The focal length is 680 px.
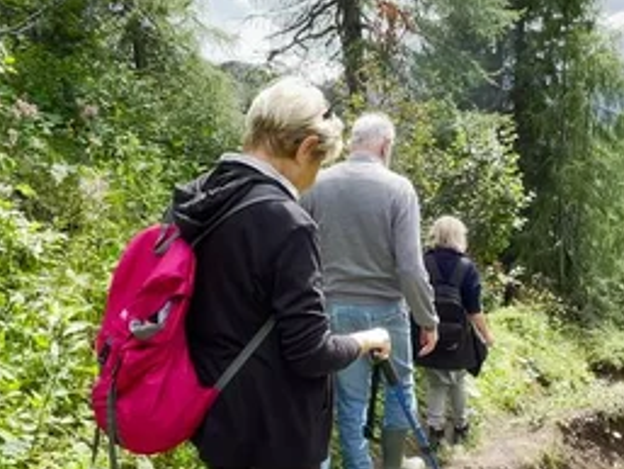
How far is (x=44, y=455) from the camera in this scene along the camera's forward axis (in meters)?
3.49

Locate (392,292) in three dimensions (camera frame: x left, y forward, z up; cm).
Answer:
(-45, 369, -32)

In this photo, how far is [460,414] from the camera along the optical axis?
5.41 meters

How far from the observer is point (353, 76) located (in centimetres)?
973

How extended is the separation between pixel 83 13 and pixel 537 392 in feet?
26.6

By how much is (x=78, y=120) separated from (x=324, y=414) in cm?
756

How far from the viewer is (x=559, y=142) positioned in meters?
15.4

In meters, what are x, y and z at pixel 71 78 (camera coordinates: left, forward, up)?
(3.00, 9.46, 1.96)

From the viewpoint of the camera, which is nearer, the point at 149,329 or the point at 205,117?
the point at 149,329

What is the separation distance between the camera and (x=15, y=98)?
8099mm

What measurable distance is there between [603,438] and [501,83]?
11440 mm

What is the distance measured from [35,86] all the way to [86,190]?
3.57 meters

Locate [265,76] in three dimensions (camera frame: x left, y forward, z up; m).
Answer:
(0.62, 10.60, 2.33)

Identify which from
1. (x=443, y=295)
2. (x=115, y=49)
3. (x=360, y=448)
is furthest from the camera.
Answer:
(x=115, y=49)

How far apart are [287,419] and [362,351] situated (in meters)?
0.34

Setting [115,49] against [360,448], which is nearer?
[360,448]

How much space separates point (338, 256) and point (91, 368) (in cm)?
168

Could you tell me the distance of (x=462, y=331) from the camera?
16.0 feet

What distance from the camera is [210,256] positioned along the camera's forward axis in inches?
81.2

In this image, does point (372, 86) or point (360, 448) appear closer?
point (360, 448)

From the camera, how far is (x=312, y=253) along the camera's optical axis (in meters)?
2.04

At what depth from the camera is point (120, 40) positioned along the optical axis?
11456 millimetres

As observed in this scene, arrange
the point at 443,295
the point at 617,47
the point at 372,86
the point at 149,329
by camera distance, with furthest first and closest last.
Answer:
the point at 617,47 > the point at 372,86 > the point at 443,295 > the point at 149,329
